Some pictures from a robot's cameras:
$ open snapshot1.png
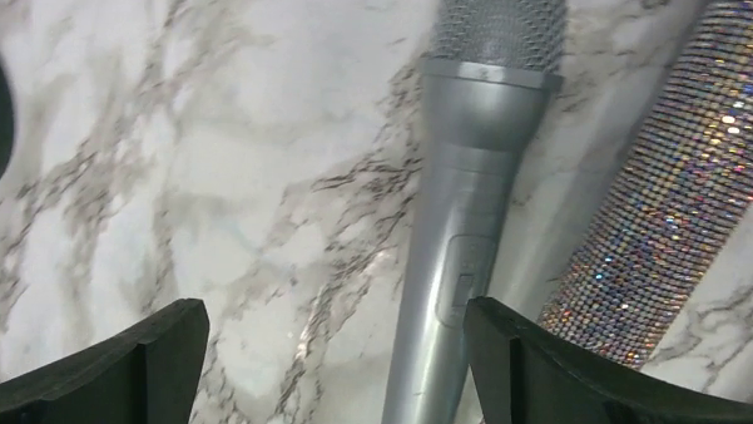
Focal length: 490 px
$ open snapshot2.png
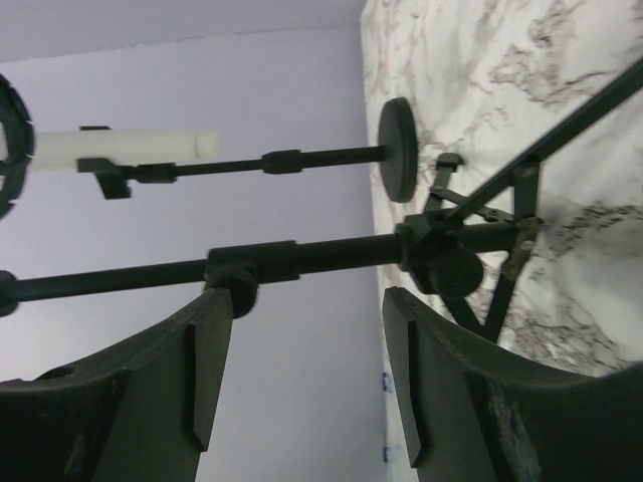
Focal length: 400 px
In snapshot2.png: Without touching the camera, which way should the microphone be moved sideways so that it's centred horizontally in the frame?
right
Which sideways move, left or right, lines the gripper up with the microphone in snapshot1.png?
right
